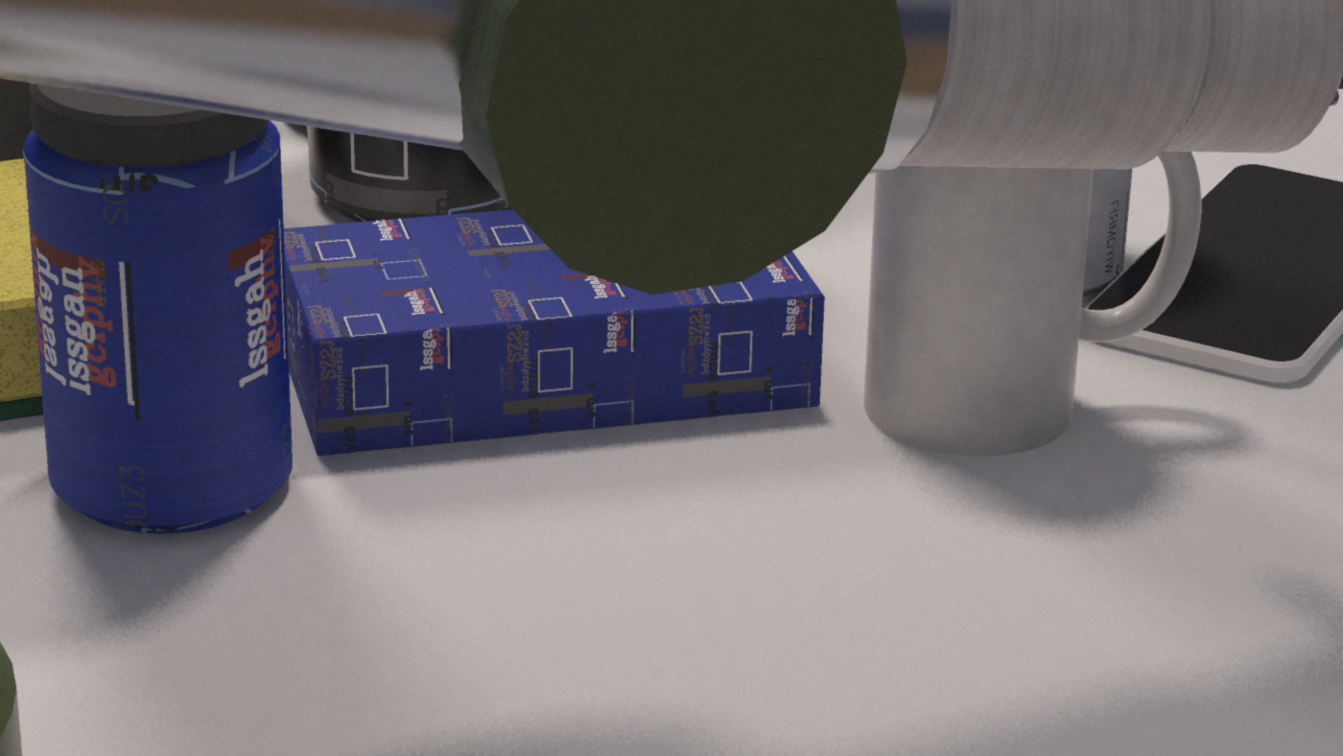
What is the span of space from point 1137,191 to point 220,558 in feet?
1.350

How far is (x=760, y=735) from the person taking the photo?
0.830 m

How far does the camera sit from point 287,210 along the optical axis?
1.133 m

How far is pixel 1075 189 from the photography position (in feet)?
3.109

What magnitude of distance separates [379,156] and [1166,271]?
28.3cm

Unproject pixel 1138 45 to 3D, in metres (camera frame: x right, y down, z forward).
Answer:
(0.116, -0.082, 0.789)

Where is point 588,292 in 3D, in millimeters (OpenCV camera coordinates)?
(-26, -27, 982)

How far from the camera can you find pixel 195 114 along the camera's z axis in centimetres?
86.6

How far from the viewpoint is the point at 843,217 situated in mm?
1137

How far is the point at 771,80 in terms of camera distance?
73.0 cm

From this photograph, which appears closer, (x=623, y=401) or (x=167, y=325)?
(x=167, y=325)

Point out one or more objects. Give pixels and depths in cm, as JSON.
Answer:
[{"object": "jar", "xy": [158, 308], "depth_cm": 88.2}, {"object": "mug", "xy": [997, 300], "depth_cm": 95.1}]

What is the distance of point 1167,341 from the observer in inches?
40.69

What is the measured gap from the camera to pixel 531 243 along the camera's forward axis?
3.329ft

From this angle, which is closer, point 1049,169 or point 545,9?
point 545,9

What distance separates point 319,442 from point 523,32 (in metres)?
0.287

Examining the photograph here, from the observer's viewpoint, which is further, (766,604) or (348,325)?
(348,325)

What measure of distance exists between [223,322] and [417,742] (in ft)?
0.467
